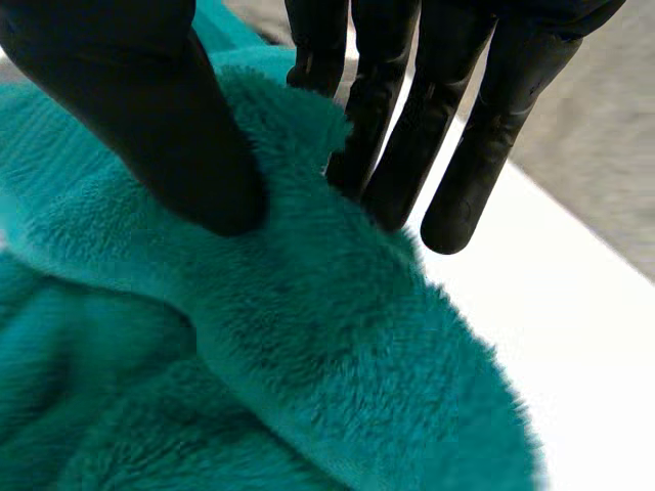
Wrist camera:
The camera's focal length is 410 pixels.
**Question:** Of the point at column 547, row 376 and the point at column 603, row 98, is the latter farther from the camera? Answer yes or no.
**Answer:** Yes.

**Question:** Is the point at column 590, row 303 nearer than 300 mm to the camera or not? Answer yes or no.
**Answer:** No.

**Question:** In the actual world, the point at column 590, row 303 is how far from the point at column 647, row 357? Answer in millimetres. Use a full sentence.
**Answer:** As the crow flies, the point at column 590, row 303 to the point at column 647, row 357 is 66 mm.

